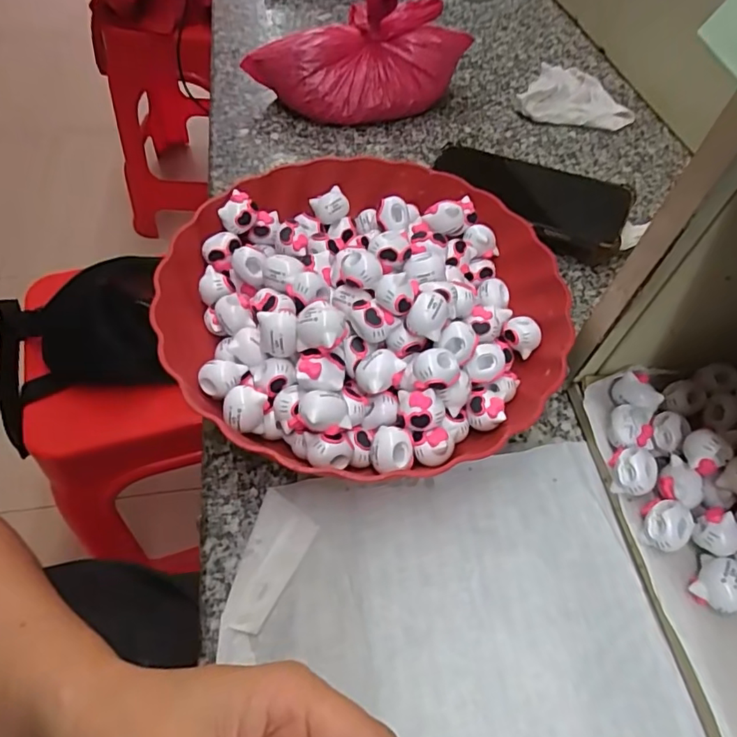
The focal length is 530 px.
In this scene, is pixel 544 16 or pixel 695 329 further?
pixel 544 16

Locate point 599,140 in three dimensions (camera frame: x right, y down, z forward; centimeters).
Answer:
(22.8, -22.5, 52.7)

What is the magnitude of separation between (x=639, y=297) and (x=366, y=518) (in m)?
0.180

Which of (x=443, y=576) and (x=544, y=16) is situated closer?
(x=443, y=576)

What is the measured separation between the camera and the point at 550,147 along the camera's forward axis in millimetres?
511

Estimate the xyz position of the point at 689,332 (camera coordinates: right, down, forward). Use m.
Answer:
(0.179, -0.020, 0.298)

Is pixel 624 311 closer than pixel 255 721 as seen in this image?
No

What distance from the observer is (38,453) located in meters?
0.581

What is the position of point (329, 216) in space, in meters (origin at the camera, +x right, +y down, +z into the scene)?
(-0.028, -0.111, 0.390)

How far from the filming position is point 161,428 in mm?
598

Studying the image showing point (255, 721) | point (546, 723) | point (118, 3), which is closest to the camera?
point (255, 721)

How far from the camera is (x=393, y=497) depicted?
0.294 m

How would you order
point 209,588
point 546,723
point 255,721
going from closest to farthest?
1. point 255,721
2. point 546,723
3. point 209,588

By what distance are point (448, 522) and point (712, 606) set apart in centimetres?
12.9

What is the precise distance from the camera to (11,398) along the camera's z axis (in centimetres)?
68.3

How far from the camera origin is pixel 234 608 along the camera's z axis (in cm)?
25.7

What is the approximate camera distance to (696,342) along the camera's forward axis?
30.7 centimetres

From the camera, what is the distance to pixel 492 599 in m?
0.270

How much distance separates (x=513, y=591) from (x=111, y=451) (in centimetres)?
48.7

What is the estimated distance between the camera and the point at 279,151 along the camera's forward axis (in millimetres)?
486

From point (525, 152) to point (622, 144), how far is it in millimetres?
105

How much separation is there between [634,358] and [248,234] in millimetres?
256

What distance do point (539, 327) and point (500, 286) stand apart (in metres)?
0.047
